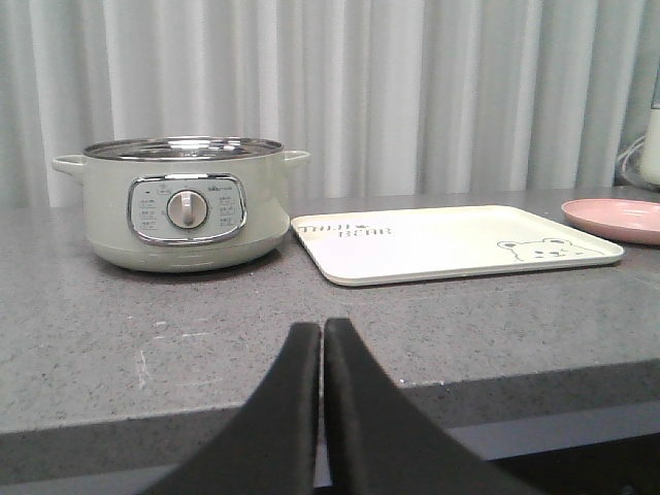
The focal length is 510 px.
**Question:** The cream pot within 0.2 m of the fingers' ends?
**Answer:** no

